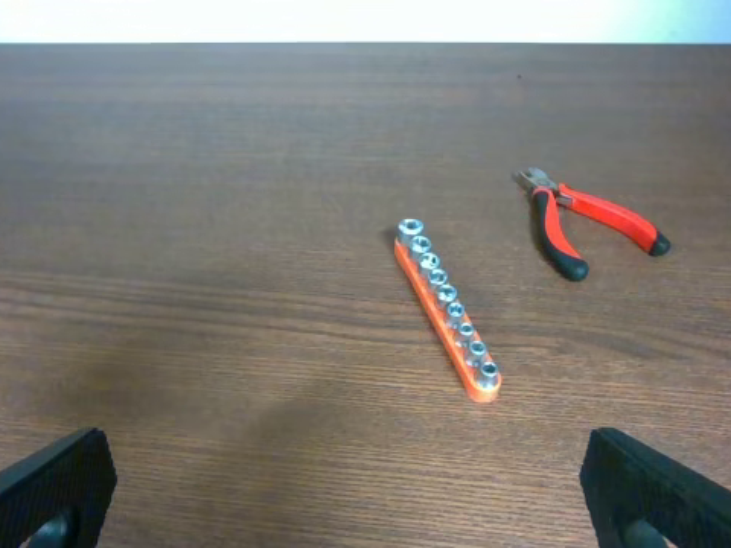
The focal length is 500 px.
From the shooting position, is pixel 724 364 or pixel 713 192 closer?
pixel 724 364

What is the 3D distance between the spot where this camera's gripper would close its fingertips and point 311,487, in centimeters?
14.1

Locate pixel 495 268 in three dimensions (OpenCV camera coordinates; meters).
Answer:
(0.081, -0.003, 0.315)

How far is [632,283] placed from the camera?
12.01 inches

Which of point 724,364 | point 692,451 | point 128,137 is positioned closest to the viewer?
point 692,451

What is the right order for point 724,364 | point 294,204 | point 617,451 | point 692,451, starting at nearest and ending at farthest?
point 617,451 → point 692,451 → point 724,364 → point 294,204

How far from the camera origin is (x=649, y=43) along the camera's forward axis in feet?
1.811

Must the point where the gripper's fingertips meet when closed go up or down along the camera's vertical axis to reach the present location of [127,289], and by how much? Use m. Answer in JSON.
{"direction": "up", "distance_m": 0.024}

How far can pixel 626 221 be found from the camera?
13.01 inches

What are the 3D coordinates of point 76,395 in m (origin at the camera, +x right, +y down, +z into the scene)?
(-0.152, 0.064, 0.252)

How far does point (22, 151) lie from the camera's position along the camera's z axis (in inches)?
16.42

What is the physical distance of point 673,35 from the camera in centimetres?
54.9

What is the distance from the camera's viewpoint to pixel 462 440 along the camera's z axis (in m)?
0.236

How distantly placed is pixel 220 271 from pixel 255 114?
20.3 cm

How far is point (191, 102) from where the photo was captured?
0.473 m

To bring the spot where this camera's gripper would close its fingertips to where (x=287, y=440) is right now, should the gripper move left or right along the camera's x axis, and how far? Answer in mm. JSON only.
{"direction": "left", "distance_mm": 33}

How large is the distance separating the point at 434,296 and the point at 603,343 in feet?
0.310

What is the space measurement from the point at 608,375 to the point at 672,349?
0.043 m

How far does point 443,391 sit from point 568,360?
0.071 m

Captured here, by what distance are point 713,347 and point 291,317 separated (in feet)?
0.756

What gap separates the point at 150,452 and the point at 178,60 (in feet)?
1.522

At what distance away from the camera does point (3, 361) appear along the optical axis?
0.266 m

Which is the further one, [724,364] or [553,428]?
[724,364]

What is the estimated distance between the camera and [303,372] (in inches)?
10.30

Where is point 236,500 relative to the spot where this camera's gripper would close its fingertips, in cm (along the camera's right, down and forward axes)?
(-5.2, 6.6, 12.1)

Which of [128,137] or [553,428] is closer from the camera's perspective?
[553,428]

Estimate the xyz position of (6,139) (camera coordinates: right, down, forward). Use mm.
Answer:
(-328, -123, 432)
